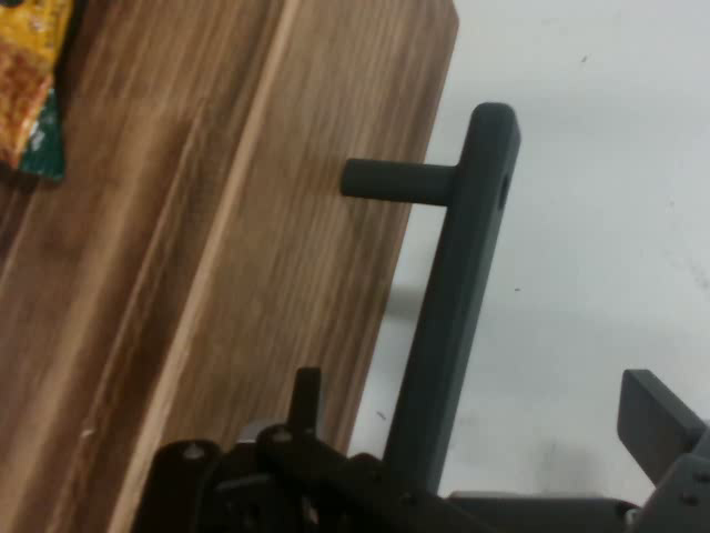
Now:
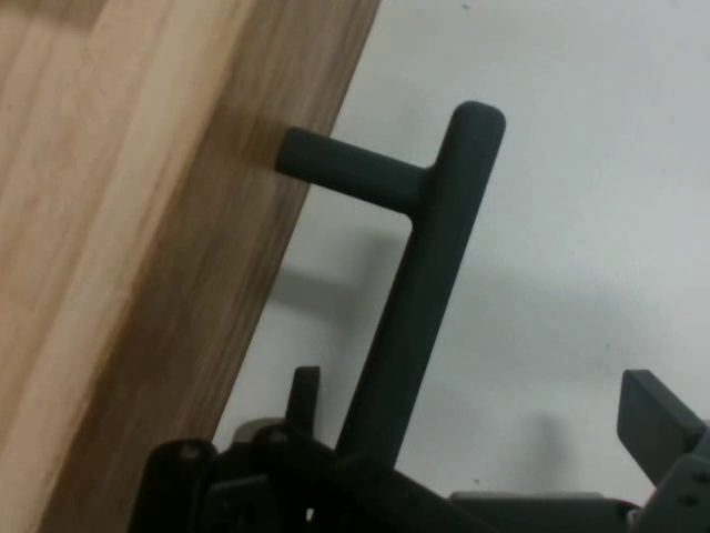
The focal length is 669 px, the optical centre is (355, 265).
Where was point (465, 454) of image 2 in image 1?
out of view
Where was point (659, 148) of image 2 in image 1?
out of view
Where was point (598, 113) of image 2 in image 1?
out of view
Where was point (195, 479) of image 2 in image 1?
on the gripper
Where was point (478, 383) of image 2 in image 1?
out of view
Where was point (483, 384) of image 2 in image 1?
out of view
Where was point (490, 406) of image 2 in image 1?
out of view
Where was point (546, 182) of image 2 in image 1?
out of view
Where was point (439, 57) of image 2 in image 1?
out of view
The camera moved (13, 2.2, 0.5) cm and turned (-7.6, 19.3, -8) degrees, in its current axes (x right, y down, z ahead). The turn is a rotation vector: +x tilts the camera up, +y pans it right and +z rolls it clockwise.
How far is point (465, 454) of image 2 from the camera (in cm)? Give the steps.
Match in image 1: out of view, so can't triangulate
Estimated depth ~ 23.2 cm
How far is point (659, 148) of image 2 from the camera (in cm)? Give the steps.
Match in image 1: out of view, so can't triangulate
Estimated depth ~ 25.2 cm
